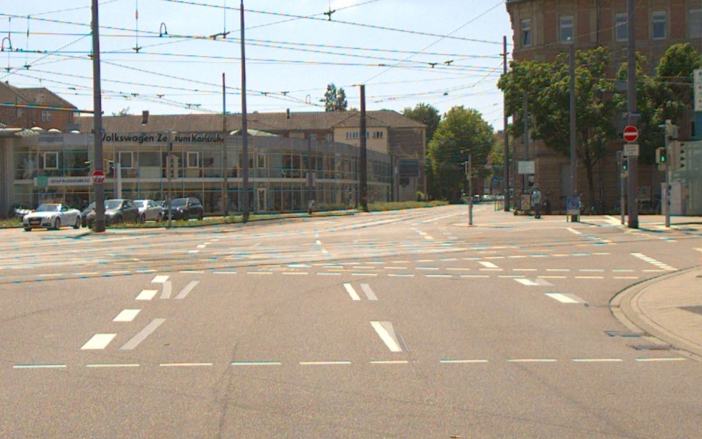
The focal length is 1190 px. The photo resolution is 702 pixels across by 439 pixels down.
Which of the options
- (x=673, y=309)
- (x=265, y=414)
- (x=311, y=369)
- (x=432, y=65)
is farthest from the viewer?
(x=432, y=65)

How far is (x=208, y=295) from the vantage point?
62.1 feet

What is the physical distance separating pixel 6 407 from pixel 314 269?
51.9 ft

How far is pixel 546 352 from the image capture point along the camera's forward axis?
12.7 meters

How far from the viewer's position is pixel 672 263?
88.0ft

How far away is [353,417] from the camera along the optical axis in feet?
28.5

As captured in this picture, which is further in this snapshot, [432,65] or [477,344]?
[432,65]

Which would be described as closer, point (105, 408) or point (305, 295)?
point (105, 408)

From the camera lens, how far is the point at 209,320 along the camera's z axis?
15.4m

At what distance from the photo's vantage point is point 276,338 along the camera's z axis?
1376cm

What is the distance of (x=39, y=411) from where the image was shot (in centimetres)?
874

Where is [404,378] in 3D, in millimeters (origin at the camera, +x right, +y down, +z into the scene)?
(475, 1358, 10816)

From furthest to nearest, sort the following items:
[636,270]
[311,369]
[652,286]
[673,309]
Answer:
1. [636,270]
2. [652,286]
3. [673,309]
4. [311,369]

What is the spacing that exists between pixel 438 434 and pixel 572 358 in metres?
4.61

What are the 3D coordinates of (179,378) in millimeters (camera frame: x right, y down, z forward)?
(-1541, 1355, 10611)

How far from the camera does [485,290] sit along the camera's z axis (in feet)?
66.8

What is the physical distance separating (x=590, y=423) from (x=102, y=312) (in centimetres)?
937

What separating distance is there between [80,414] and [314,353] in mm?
4128

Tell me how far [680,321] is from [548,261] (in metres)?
11.6

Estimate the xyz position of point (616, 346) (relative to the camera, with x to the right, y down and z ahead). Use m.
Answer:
(2.91, 1.34, 13.41)

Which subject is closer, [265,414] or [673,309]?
[265,414]

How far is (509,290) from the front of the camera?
20.3 meters

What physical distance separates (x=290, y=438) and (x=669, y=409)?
3135 mm
